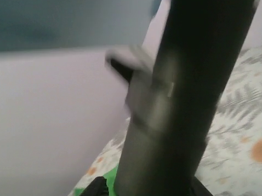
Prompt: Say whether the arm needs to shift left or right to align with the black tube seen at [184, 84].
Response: right

